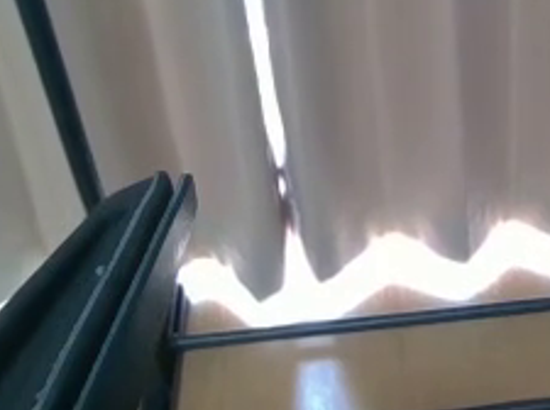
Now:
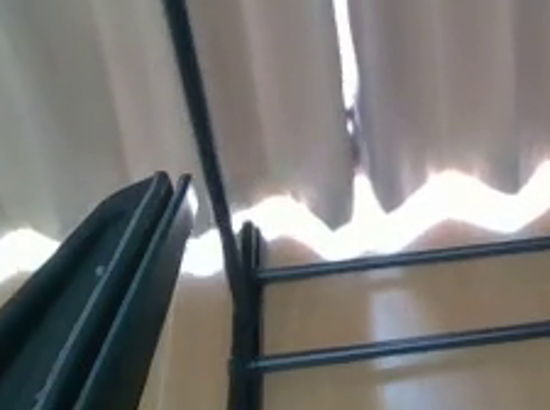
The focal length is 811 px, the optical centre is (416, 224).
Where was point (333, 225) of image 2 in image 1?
[261, 295]
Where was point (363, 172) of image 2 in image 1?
[295, 236]
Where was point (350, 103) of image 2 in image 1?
[280, 162]
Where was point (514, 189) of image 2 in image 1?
[464, 256]
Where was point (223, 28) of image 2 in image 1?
[138, 78]
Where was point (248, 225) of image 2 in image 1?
[173, 286]
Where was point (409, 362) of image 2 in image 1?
out of view
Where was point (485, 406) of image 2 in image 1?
out of view
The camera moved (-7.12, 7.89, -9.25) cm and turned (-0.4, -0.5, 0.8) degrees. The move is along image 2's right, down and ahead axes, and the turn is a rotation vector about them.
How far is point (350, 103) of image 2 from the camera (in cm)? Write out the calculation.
Same point in image 1: (280, 162)
Lens distortion: small
Corrected for the turn = (280, 162) rotated by (0.4, 0.5, -0.8) degrees = (286, 158)
Shift in x = 286 - 350 = -64 px
Pixels from centre = 286 - 416 = -130 px
Depth = (focal length · move right - pixels from centre · move ahead) / shift = (811 · (-7.12) - (-130) · (-9.25)) / (-64) = (-5774.32 - 1202.5) / (-64) = -6976.82 / (-64) = 109.0 cm
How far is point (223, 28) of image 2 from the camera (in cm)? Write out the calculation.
Same point in image 1: (138, 78)
Lens distortion: small
Corrected for the turn = (138, 78) rotated by (0.4, 0.5, -0.8) degrees = (143, 76)
Shift in x = 143 - 223 = -80 px
Pixels from centre = 143 - 416 = -273 px
Depth = (focal length · move right - pixels from centre · move ahead) / shift = (811 · (-7.12) - (-273) · (-9.25)) / (-80) = (-5774.32 - 2525.25) / (-80) = -8299.57 / (-80) = 103.7 cm
